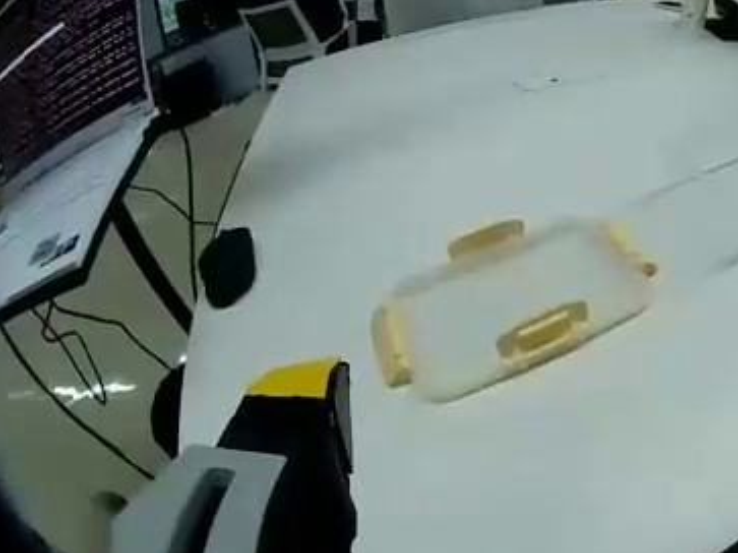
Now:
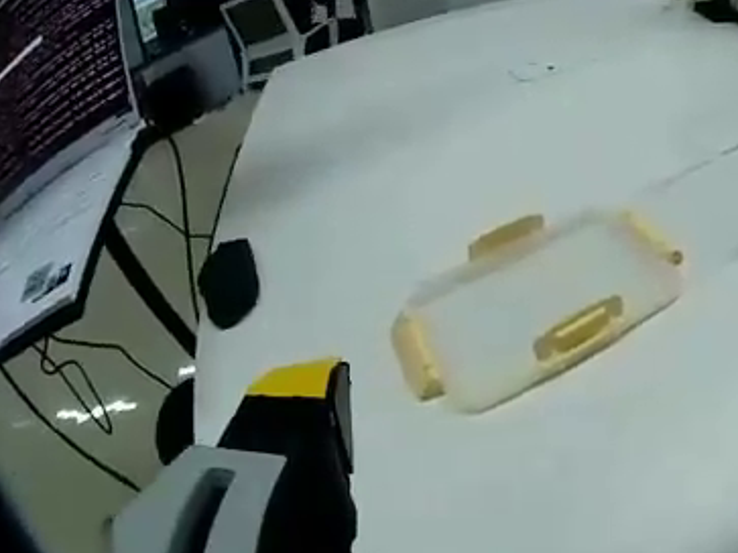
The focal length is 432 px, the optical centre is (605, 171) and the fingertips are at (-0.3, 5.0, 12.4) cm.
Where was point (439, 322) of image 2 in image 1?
[414, 316]
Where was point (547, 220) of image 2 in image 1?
[527, 226]
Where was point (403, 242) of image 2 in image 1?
[395, 240]
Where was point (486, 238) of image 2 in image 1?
[466, 240]
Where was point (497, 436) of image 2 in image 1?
[464, 427]
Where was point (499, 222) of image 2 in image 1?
[479, 225]
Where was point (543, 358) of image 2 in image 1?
[506, 356]
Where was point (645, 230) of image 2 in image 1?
[621, 241]
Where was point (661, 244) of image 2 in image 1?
[636, 256]
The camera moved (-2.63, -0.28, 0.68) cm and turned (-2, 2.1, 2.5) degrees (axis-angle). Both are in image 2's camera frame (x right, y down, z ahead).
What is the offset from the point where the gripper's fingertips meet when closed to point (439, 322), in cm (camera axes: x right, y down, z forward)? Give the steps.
Same point in image 1: (414, 316)
Lens distortion: too large to triangulate
Depth by eye: about 26.3 cm
Right of the camera: about -11.1 cm
Down from the camera: about 10.2 cm
Offset = (right, down, depth) - fingertips = (-11.1, 10.2, 26.3) - (-0.3, 5.0, 12.4) = (-10.8, 5.2, 13.9) cm
Between the fingers? no
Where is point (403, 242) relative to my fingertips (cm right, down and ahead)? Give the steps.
Same point in image 1: (395, 240)
Lens distortion: too large to triangulate
Depth by eye: about 32.7 cm
Right of the camera: about -16.7 cm
Down from the camera: about 5.9 cm
Offset = (right, down, depth) - fingertips = (-16.7, 5.9, 32.7) - (-0.3, 5.0, 12.4) = (-16.4, 0.9, 20.3) cm
Between the fingers? no
